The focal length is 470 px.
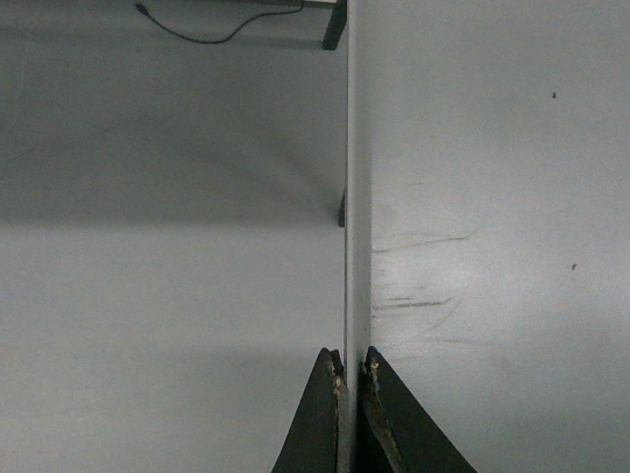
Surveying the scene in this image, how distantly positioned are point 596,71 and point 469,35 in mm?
39

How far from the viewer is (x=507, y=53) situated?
5.45 inches

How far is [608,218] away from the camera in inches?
5.00

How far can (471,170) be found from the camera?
12.6cm

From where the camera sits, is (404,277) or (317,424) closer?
(317,424)

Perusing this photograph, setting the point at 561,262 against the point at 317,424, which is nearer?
the point at 317,424

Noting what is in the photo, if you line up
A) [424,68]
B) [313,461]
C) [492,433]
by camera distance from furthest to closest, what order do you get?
1. [424,68]
2. [492,433]
3. [313,461]

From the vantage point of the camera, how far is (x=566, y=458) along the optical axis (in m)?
0.106

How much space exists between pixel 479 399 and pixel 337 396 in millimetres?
45

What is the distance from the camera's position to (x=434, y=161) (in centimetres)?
12.5

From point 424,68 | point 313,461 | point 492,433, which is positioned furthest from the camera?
point 424,68

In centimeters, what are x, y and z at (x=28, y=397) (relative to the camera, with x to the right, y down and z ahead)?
(-56.0, 31.6, 89.0)

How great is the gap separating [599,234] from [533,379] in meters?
0.044

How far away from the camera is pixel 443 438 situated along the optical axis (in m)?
0.069

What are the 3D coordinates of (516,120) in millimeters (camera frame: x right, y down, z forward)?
(56, -32, 133)

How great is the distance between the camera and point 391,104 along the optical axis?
0.422ft

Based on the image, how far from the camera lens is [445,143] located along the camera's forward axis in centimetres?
12.7

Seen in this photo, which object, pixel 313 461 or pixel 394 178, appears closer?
pixel 313 461

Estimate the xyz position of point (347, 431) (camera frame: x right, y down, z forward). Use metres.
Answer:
(0.006, 0.034, 0.081)

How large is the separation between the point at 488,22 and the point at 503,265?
72 millimetres

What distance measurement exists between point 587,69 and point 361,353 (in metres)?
0.112

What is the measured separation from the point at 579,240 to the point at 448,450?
3.23 inches

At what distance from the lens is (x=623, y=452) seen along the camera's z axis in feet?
0.357
